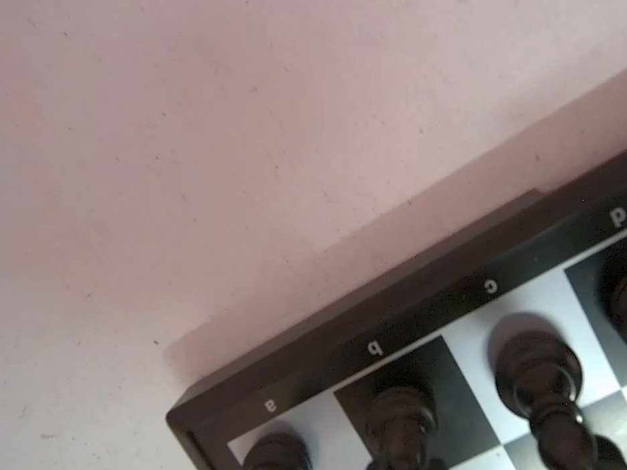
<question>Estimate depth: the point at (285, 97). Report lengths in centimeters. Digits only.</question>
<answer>12.0</answer>
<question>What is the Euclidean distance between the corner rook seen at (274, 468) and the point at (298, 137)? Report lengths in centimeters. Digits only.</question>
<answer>7.9</answer>
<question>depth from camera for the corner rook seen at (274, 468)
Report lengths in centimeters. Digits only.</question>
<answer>11.4</answer>
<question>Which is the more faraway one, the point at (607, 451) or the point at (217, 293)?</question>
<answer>point at (217, 293)</answer>
